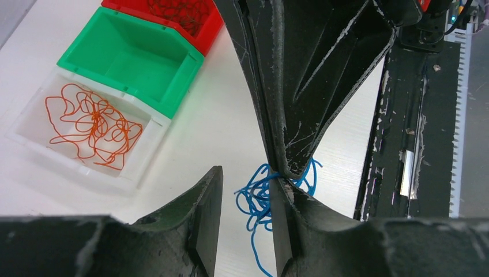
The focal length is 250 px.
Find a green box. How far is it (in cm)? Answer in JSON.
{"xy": [130, 53], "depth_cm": 45.8}
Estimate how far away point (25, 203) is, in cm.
38.4
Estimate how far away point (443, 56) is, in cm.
42.0
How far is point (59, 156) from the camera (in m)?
0.324
